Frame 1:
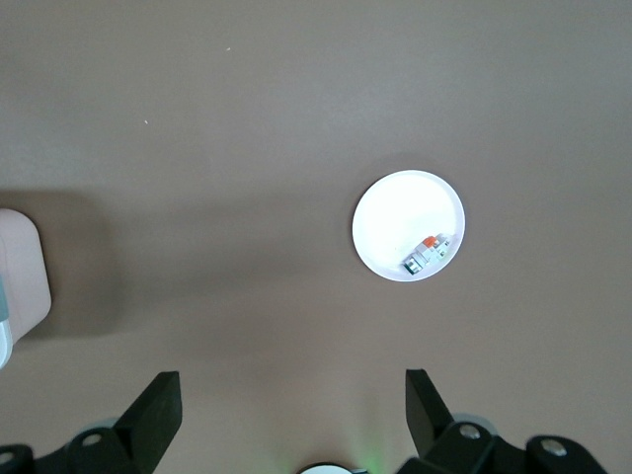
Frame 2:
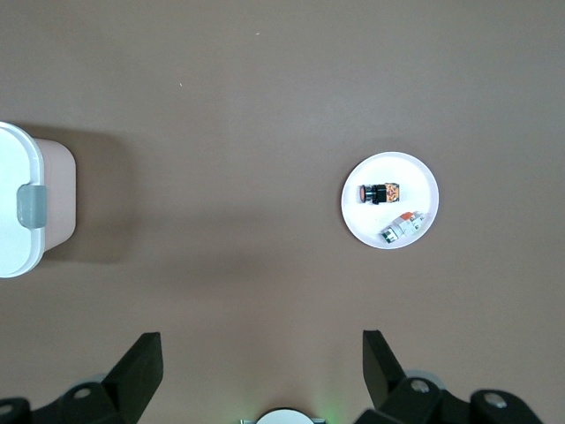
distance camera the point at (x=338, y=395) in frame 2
About 72.6 cm.
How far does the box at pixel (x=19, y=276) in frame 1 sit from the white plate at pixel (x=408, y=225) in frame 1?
About 59.3 cm.
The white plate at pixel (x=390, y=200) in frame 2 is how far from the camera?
About 63.6 cm.
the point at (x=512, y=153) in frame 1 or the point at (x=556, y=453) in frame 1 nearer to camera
The point at (x=556, y=453) in frame 1.
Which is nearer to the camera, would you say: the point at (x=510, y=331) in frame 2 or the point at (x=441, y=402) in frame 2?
The point at (x=441, y=402) in frame 2.
